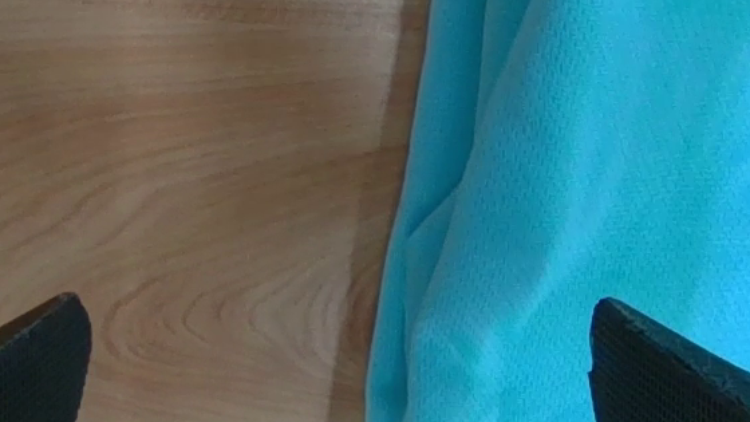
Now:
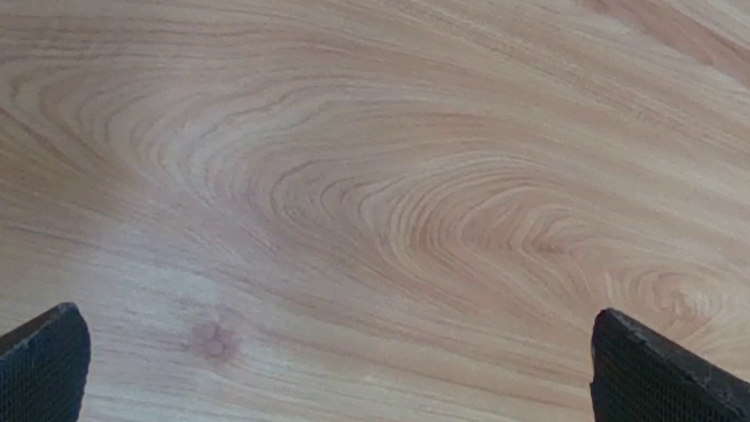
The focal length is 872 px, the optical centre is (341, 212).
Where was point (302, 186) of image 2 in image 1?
[149, 314]
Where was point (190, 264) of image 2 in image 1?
out of view
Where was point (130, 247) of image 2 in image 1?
out of view
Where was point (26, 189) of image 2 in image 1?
out of view
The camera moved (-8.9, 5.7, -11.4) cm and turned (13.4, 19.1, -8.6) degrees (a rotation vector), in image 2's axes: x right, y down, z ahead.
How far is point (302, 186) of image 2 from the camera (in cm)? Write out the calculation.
Same point in image 1: (149, 314)
Lens distortion: small
Without the rotation = (149, 314) rotated by (-13.4, -19.1, 8.6) degrees = (-252, 503)
Disparity in x = -252 − 302 = -554 px
Pixels from centre = -252 − 341 = -593 px
Depth = (focal length × move right − pixels from centre × move ahead) ÷ disparity = (872 × (-8.9) − (-593) × (-11.4)) ÷ (-554) = (-7760.8 − 6760.2) ÷ (-554) = -14521 ÷ (-554) = 26.2 cm
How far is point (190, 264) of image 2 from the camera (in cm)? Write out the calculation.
Same point in image 1: out of view, so can't triangulate
Estimated depth ≈ 24.8 cm
